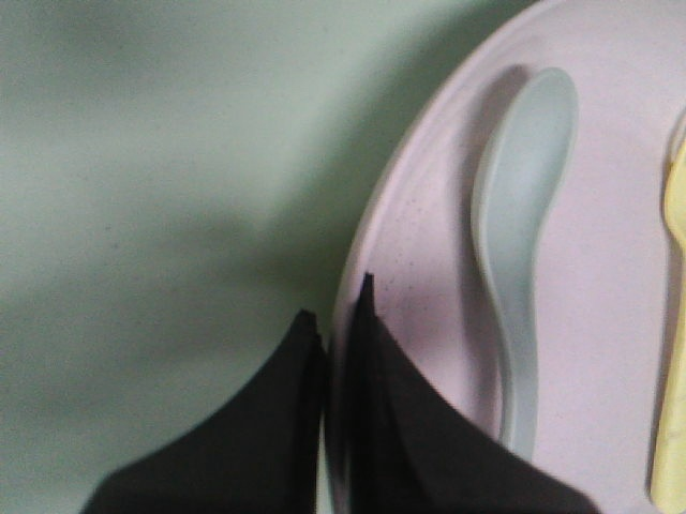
Is it the case that the spot at 133,358 is closer to the camera than the spot at 533,391? (yes/no)
Yes
Is it the case that the spot at 562,208 is closer to the camera than the spot at 277,281? (yes/no)
No
How much distance lies between the spot at 133,358 and the spot at 220,198, point to point? Roughly is fine. Tell me briefly.
The straight-line distance between the spot at 133,358 and the spot at 220,198 is 4 centimetres.
How far does the camera sit from the spot at 144,183? Roughly is fine. Tell me briefly.
Along the camera's viewing axis, the spot at 144,183 is 13 centimetres out.
So how far away from us is the spot at 220,198 in this picture? Roughly is fine. Tell me briefly.
Looking through the camera, the spot at 220,198 is about 14 centimetres away.
How much distance separates the camera from the spot at 200,346? Roughly is fine. Tell me briefly.
Along the camera's viewing axis, the spot at 200,346 is 14 centimetres out.
The spot at 144,183 and the spot at 562,208: distance? Roughly is fine. Tell me briefly.
The distance separating the spot at 144,183 and the spot at 562,208 is roughly 14 centimetres.
